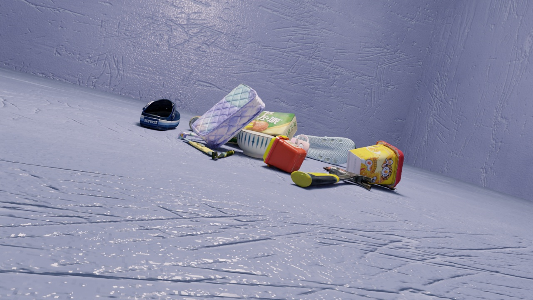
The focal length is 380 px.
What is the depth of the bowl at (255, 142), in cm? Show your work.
Edges: (236, 135), (269, 143)
Actual span ≈ 9.2 cm
Apparent span = √((269 - 236)² + (143 - 135)²) = 34 px
Distance from the camera = focal length × actual span / apparent span = 380 × 9.2 / 34 = 102.8 cm
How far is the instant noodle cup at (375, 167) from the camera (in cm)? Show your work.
Edges: (348, 152), (401, 177)
Actual span ≈ 16.3 cm
Apparent span = √((401 - 348)² + (177 - 152)²) = 59 px
Distance from the camera = focal length × actual span / apparent span = 380 × 16.3 / 59 = 105.0 cm
